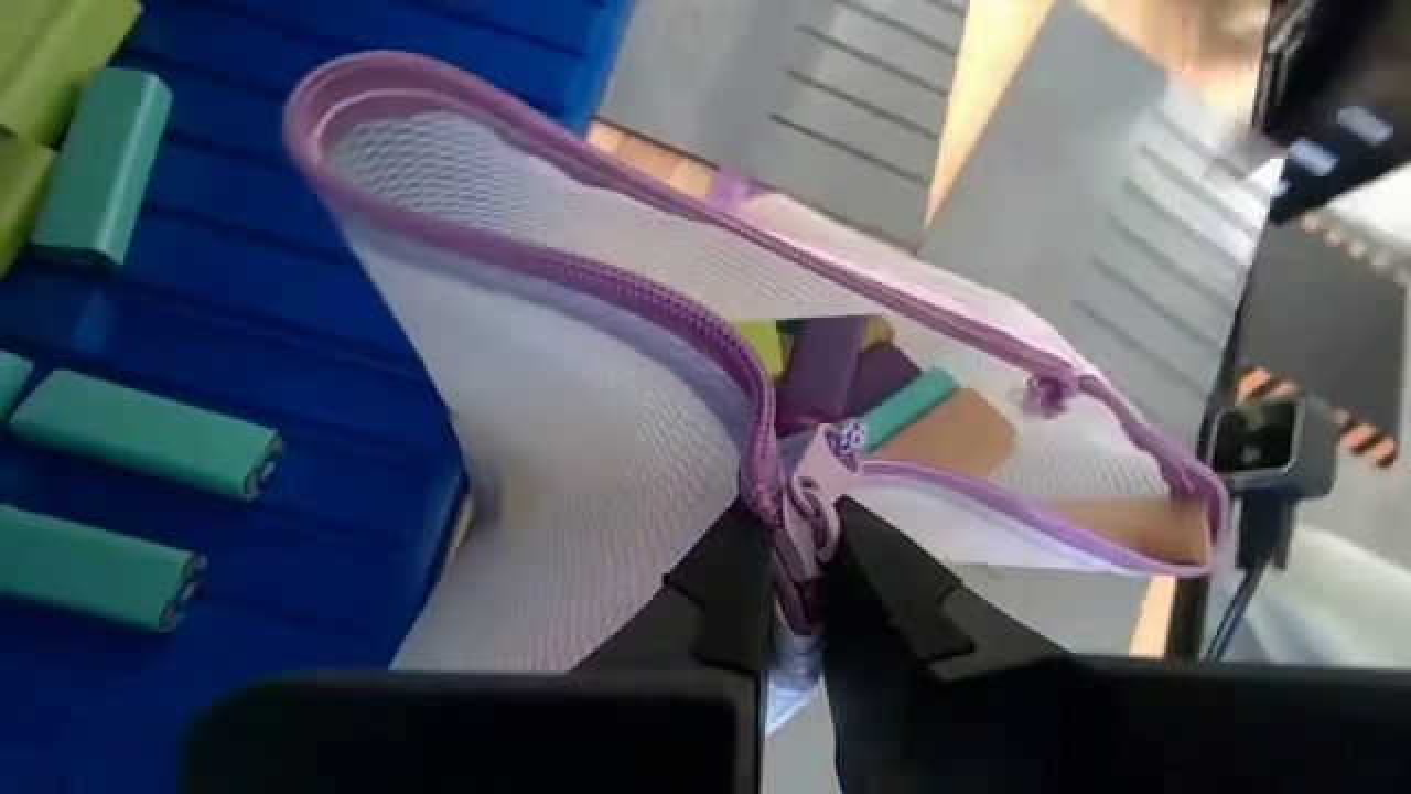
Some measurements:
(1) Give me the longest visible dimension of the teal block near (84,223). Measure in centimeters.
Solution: About 7.6 centimeters
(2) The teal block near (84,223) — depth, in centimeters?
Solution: About 25.2 centimeters
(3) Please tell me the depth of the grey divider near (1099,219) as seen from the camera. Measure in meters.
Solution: About 0.421 meters
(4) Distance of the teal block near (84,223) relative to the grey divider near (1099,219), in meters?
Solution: About 0.486 meters
